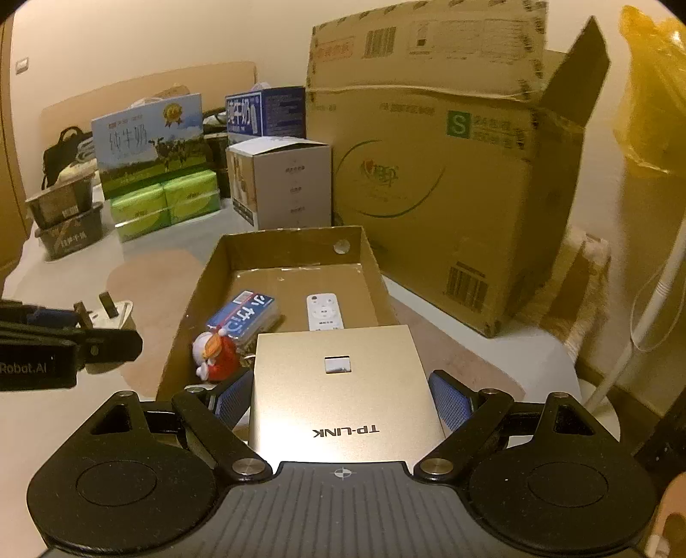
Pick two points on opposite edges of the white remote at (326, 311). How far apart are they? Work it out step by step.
Physical size ≈ 3.8 cm
Opposite edges: (307, 313), (339, 310)
Apparent size = √((339 − 307)² + (313 − 310)²) = 32 px
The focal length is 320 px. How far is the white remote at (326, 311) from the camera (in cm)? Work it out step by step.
Depth = focal length × physical size ÷ apparent size = 320 × 3.8 ÷ 32 = 38.0 cm
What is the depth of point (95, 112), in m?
1.088
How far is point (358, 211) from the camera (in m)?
0.467
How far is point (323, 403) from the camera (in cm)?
12.2
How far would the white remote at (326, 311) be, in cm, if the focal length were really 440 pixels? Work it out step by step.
Depth = focal length × physical size ÷ apparent size = 440 × 3.8 ÷ 32 = 52.2 cm
